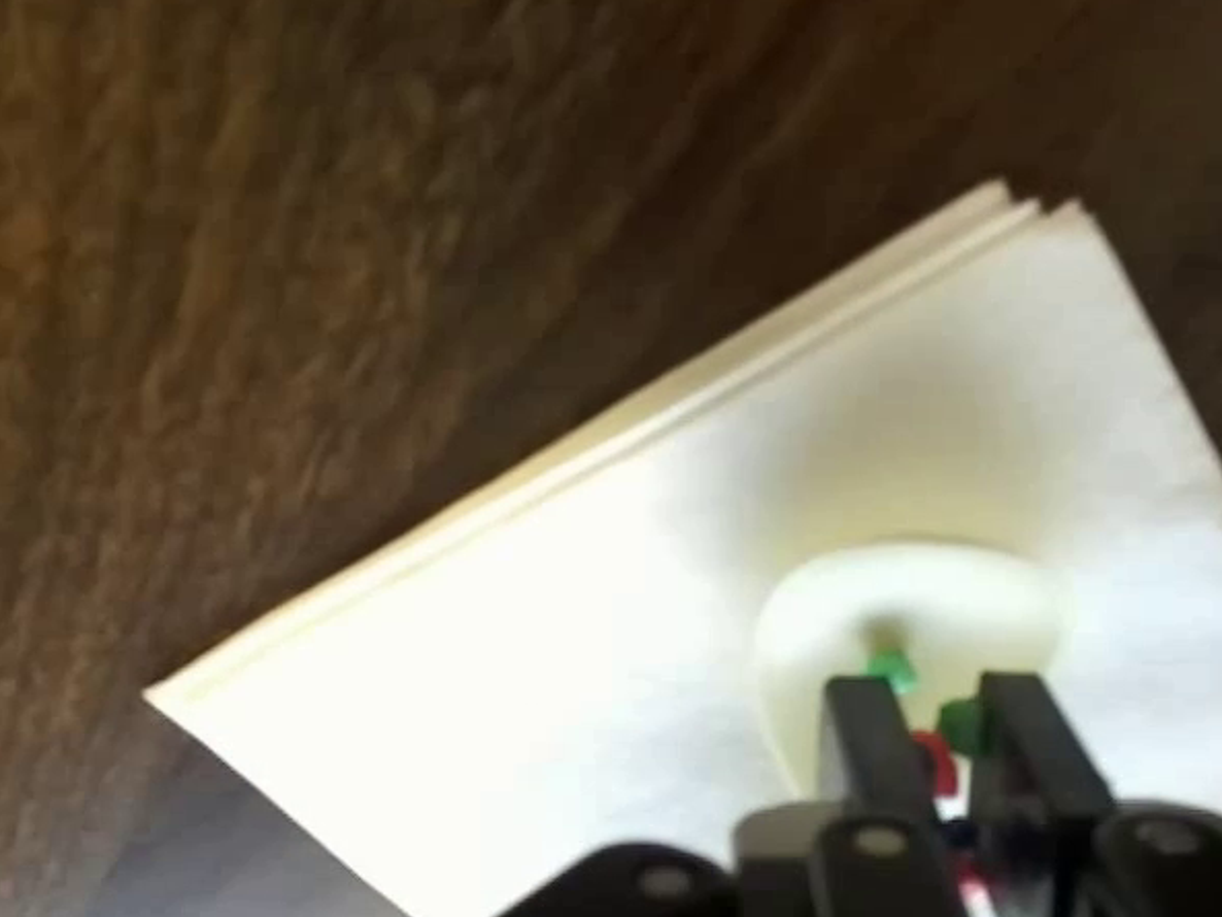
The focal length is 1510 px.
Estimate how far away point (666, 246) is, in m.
0.151
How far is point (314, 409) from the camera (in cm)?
16.3
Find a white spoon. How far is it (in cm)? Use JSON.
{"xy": [957, 592], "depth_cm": 17.9}
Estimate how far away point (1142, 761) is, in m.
0.201
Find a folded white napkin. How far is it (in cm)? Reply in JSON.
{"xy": [561, 693], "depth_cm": 19.2}
